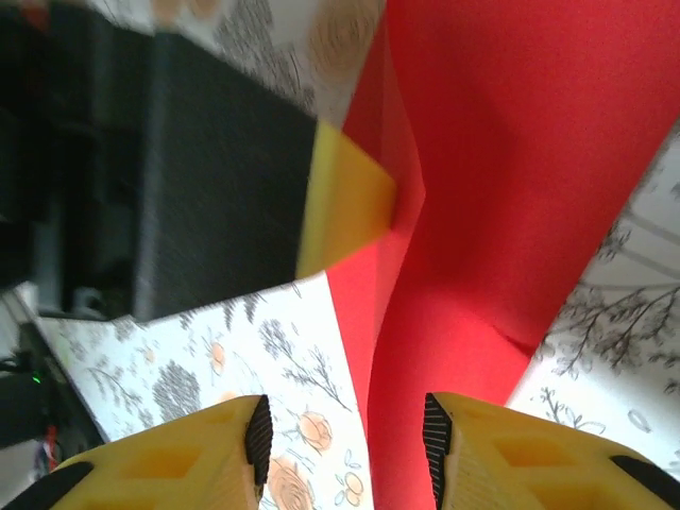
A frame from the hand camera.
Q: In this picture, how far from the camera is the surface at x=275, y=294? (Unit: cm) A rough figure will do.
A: About 19 centimeters.
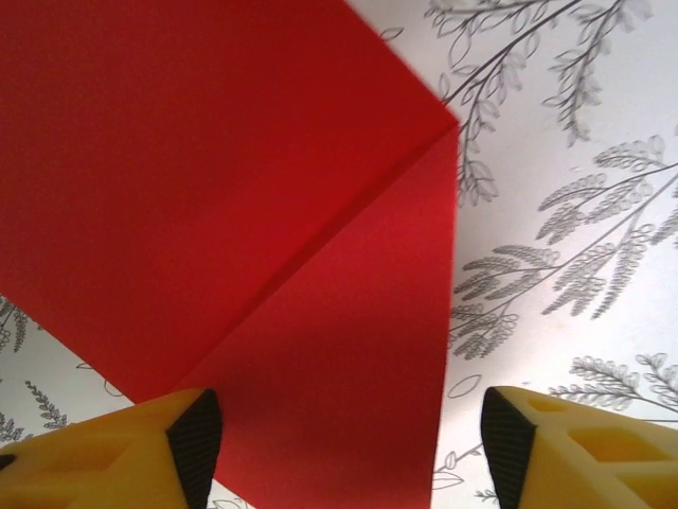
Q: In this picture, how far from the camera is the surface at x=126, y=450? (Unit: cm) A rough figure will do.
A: About 6 centimeters.
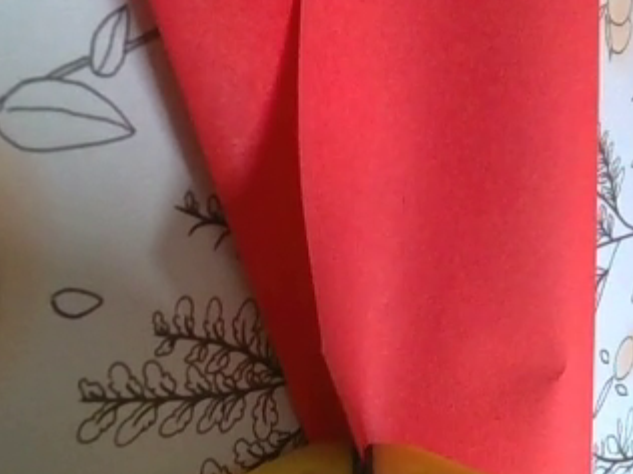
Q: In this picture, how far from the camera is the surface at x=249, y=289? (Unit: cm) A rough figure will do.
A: About 8 centimeters.
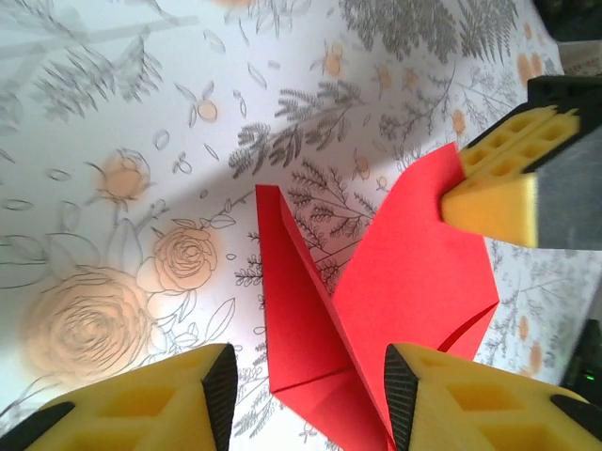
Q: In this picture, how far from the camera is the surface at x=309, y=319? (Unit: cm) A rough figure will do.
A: About 18 centimeters.
